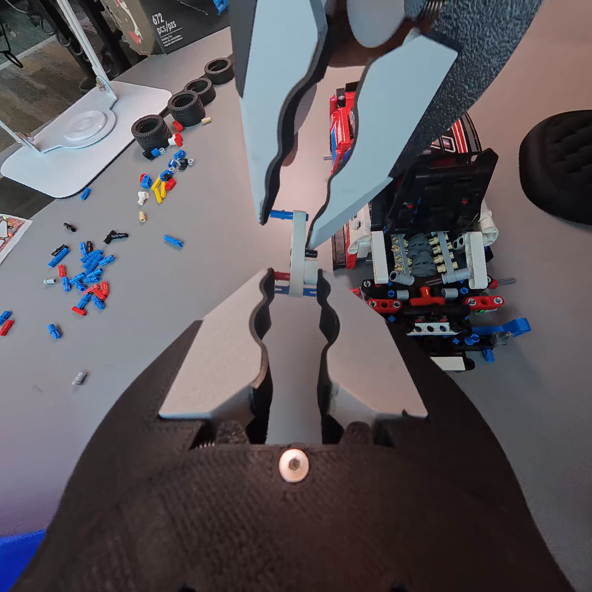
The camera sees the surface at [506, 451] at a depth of 154 millimeters.
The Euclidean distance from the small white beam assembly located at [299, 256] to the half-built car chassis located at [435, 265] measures 105 millimeters.
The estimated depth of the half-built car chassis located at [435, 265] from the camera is 179 millimeters.
